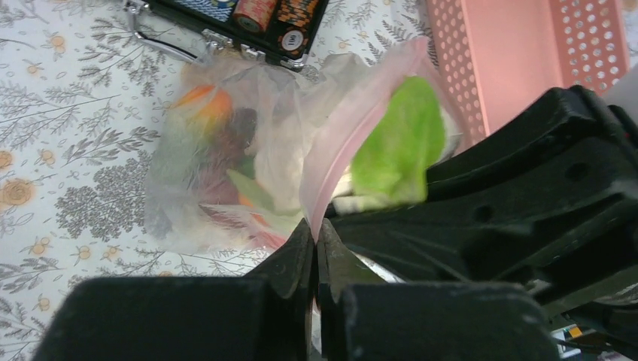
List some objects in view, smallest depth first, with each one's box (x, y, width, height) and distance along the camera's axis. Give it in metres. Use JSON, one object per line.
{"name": "poker chip", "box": [278, 26, 30, 30], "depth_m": 0.387}
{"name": "pink plastic basket", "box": [426, 0, 204, 144], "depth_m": 0.454}

